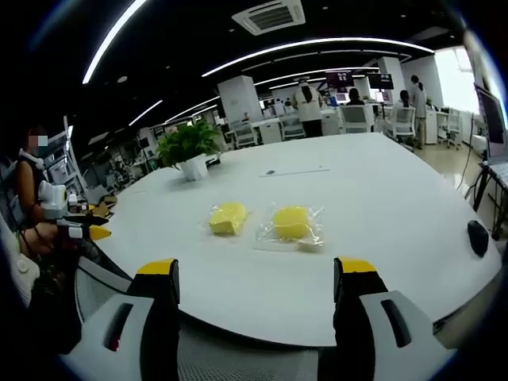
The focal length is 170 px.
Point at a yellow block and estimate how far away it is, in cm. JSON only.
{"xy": [226, 220], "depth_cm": 40.2}
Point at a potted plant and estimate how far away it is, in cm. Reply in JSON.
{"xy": [182, 148], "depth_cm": 80.9}
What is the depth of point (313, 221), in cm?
37.2
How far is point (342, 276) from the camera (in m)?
0.074
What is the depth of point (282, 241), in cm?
34.3
